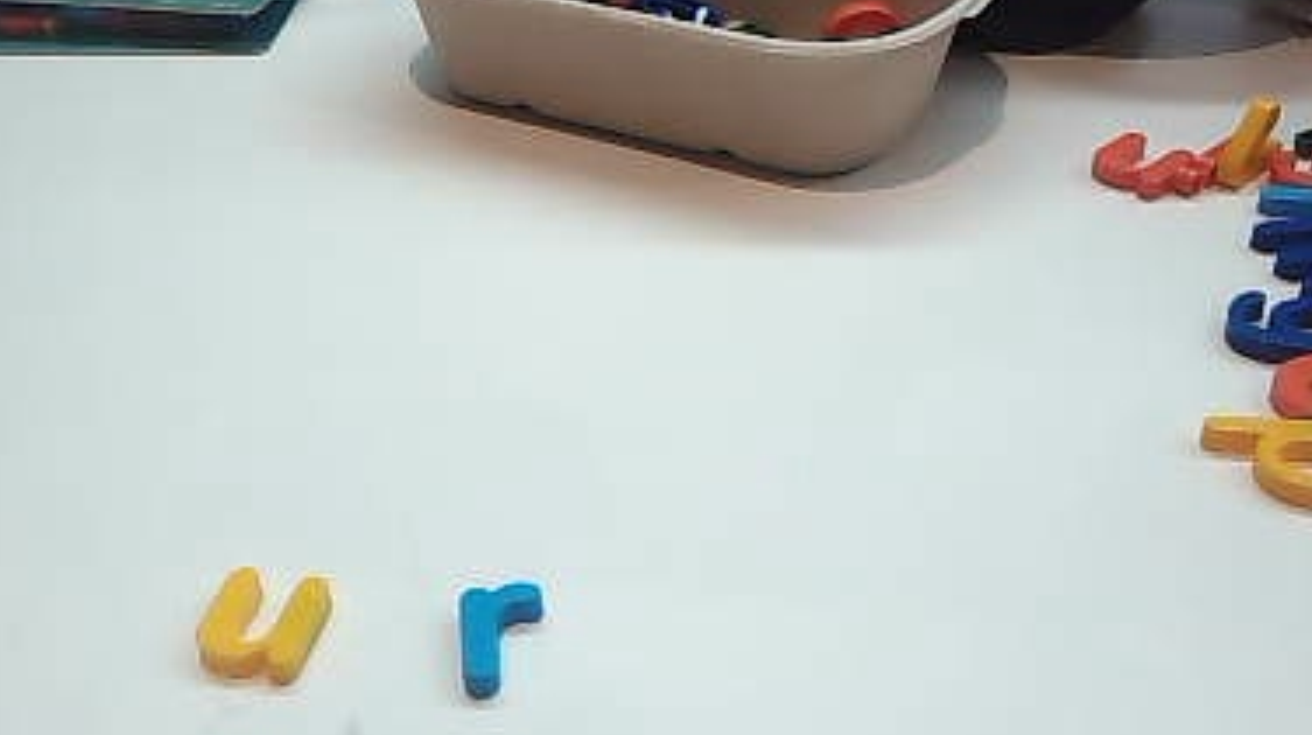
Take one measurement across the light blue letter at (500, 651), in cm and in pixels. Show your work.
Real span ≈ 2.0 cm
Edge pixels: (500, 589), (500, 687)
Span in the image = 687 - 589 = 98 px
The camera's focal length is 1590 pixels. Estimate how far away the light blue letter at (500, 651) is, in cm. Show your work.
Depth = focal length × real span / span in the image = 1590 × 2.0 / 98 = 32.4 cm
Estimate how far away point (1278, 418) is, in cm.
34.9
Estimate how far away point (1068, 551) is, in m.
0.32
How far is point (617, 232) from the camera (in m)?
0.44
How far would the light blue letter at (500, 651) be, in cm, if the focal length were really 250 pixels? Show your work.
Depth = focal length × real span / span in the image = 250 × 2.0 / 98 = 5.1 cm
